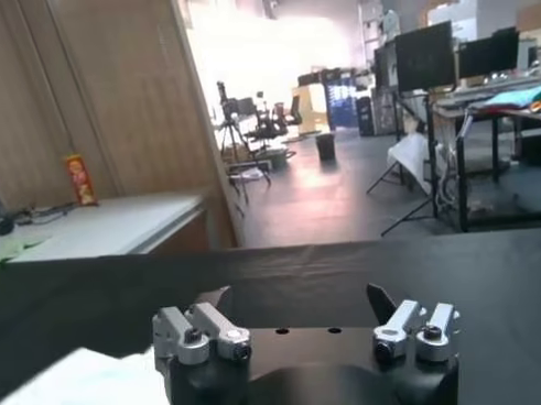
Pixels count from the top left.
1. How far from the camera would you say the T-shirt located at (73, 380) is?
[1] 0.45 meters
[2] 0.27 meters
1
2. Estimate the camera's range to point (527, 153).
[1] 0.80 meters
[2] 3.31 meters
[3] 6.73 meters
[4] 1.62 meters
2
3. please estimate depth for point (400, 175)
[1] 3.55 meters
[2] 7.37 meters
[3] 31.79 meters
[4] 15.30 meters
1
